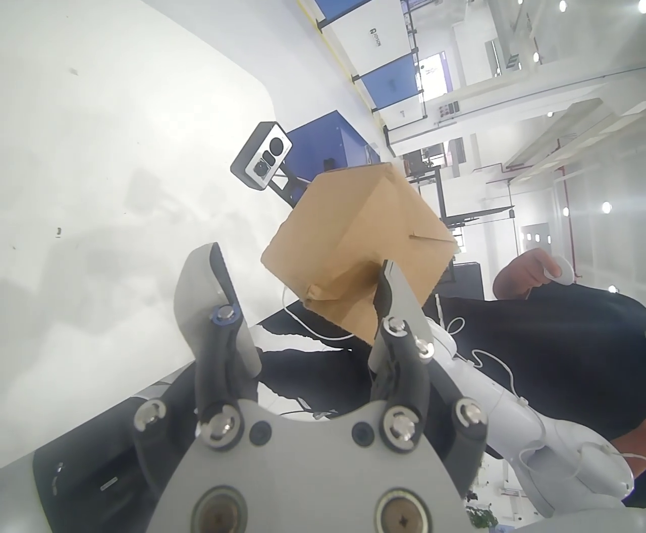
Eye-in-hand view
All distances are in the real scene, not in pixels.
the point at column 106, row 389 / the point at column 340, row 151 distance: 28.4 in
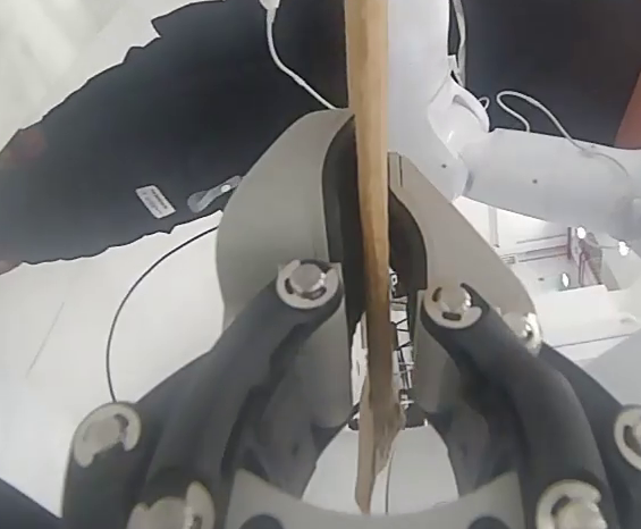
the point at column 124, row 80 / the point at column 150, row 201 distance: 7.3 in
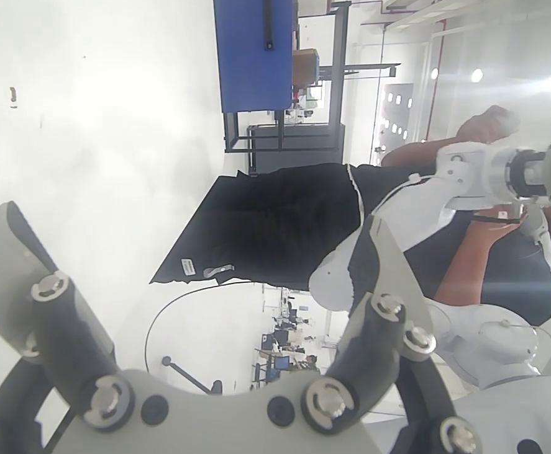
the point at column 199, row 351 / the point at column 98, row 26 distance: 110.5 in
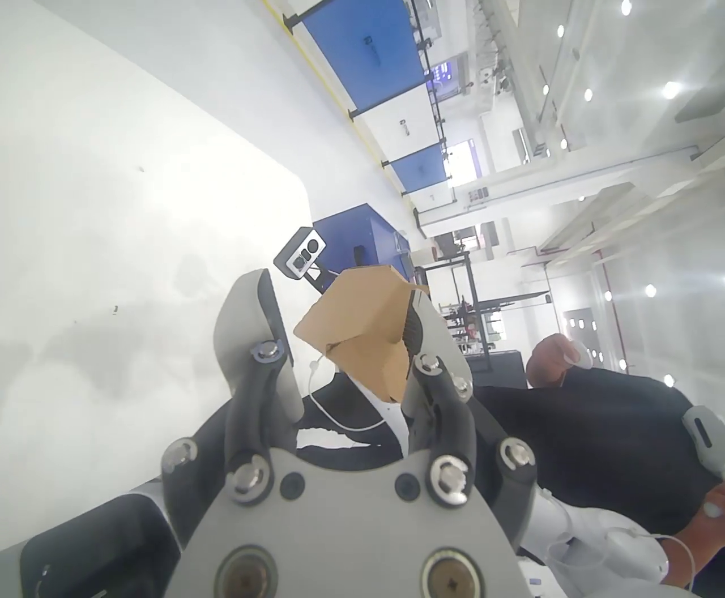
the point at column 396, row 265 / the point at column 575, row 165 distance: 221.1 in
